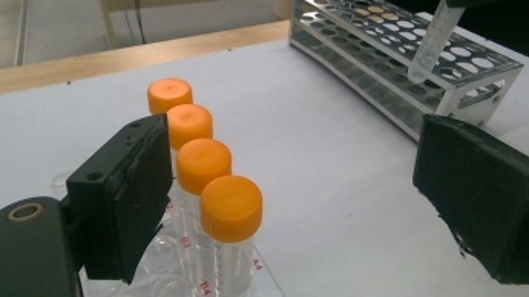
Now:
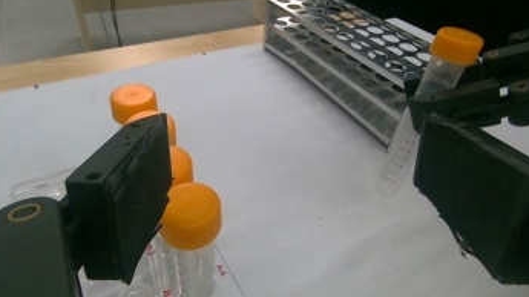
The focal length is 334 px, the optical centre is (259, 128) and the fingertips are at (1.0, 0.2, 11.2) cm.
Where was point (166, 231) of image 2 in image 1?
[208, 223]
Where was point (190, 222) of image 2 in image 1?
[232, 215]
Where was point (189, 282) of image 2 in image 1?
[225, 275]
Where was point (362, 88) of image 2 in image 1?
[392, 83]
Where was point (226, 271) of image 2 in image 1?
[261, 265]
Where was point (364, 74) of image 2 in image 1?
[394, 69]
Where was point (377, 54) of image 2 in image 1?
[408, 49]
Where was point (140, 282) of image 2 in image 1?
[172, 274]
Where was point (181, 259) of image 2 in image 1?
[221, 252]
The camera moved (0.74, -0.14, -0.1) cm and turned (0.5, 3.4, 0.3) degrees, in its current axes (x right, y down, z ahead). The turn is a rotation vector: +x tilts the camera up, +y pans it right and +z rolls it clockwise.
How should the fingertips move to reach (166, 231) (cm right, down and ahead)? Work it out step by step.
In image 1: (208, 223)
Lens distortion: small
With the camera's turn undone = (208, 223) rotated by (-0.5, -3.4, -0.3) degrees = (188, 228)
Parallax in x = 188 − 166 = 22 px
Pixels from centre = 188 − 259 = -71 px
Depth = (focal length × move right − pixels from centre × move ahead) / parallax = (334 × 0.74 − (-71) × (-0.1)) / 22 = (247.16 − 7.1) / 22 = 240.06 / 22 = 10.9 cm
Right of the camera = (x − centre x) × depth / focal length = (166 − 259) × 10.9 / 334 = -3.0 cm
Down from the camera = (y − centre y) × depth / focal length = (231 − 128) × 10.9 / 334 = 3.4 cm
Offset = (right, down, depth) − fingertips = (-3.0, 3.4, 10.9) − (1.0, 0.2, 11.2) = (-4.0, 3.2, -0.3) cm
Between the fingers? no
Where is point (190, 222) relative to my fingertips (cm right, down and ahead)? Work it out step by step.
In image 1: (232, 215)
Lens distortion: small
With the camera's turn undone = (232, 215) rotated by (-0.5, -3.4, -0.3) degrees = (212, 219)
Parallax in x = 212 − 190 = 22 px
Pixels from centre = 212 − 259 = -47 px
Depth = (focal length × move right − pixels from centre × move ahead) / parallax = (334 × 0.74 − (-47) × (-0.1)) / 22 = (247.16 − 4.7) / 22 = 242.46 / 22 = 11.0 cm
Right of the camera = (x − centre x) × depth / focal length = (190 − 259) × 11.0 / 334 = -2.3 cm
Down from the camera = (y − centre y) × depth / focal length = (222 − 128) × 11.0 / 334 = 3.1 cm
Offset = (right, down, depth) − fingertips = (-2.3, 3.1, 11.0) − (1.0, 0.2, 11.2) = (-3.3, 2.9, -0.2) cm
Between the fingers? no
